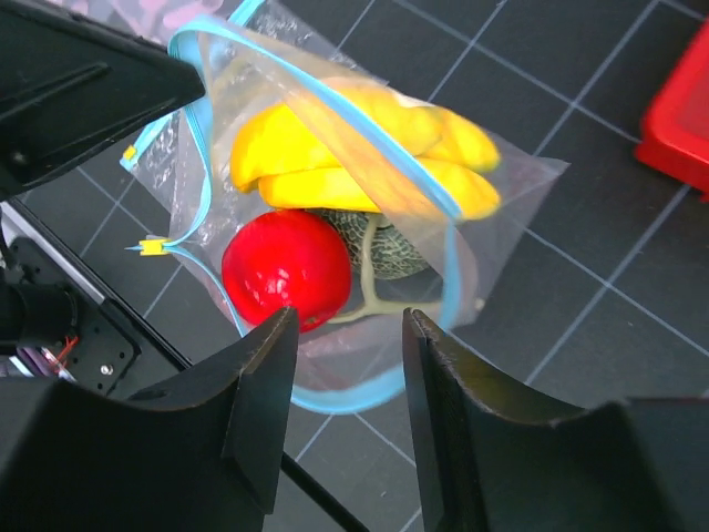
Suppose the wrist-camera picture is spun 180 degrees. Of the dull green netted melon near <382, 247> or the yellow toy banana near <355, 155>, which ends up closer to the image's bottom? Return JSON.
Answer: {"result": "the yellow toy banana"}
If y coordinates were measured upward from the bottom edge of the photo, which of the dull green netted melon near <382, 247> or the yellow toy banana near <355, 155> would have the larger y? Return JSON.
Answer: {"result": "the yellow toy banana"}
